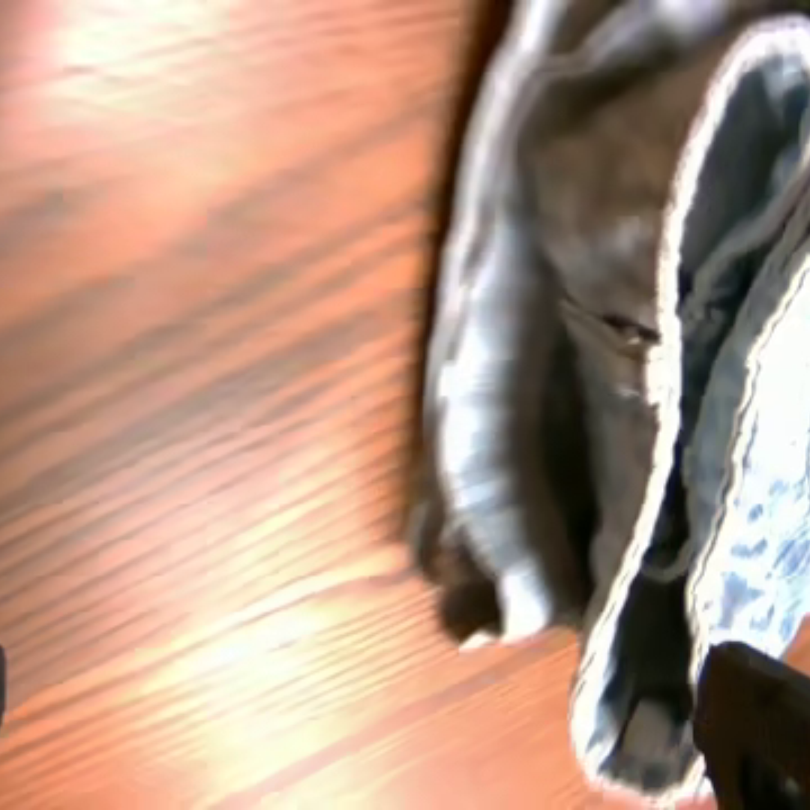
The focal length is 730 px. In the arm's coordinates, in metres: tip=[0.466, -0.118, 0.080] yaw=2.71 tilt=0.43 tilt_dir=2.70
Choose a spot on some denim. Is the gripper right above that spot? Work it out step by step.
Denim: pixel (748, 370)
Spot straight below the gripper: (191, 398)
Error right in the image ≈ 0.128 m
Error up in the image ≈ 0.003 m
Image right, in the arm's axes = (cos(yaw), sin(yaw)) = (cos(2.71), sin(2.71)) = (-0.908, 0.418)
Image up, in the arm's axes = (-sin(yaw), cos(yaw)) = (-0.418, -0.908)
Move = error right · image right + error up · image up = 0.128 · (-0.908, 0.418) + 0.003 · (-0.418, -0.908) = (-0.117, 0.051) m
Target = tip + move = (0.466, -0.118) + (-0.117, 0.051) = (0.349, -0.067) m
Length of the move = √((-0.117)² + 0.051²) = 0.128 m
Lined up (within 0.02 m)? 0.128 ≥ 0.02, so no
